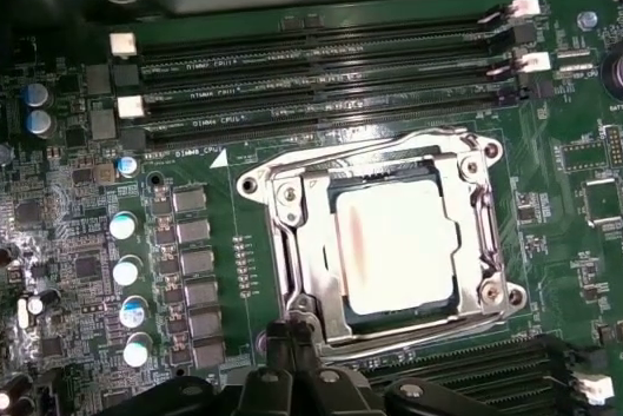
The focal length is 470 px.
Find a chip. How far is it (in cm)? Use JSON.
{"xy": [101, 119], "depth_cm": 15.5}
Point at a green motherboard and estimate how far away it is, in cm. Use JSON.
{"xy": [230, 92], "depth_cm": 16.6}
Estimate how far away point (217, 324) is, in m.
0.154
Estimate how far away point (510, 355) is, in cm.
17.0
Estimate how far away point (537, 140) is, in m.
0.181
